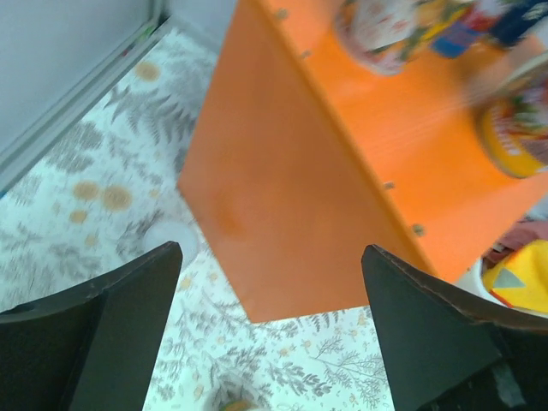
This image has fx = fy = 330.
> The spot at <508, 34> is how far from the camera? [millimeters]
316 millimeters
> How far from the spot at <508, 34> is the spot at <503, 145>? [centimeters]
14.9 centimeters
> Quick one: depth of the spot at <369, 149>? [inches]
8.2 inches
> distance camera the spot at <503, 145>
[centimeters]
24.6 centimeters
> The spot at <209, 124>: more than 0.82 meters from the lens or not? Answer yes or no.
no
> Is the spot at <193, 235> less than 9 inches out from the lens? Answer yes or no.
no
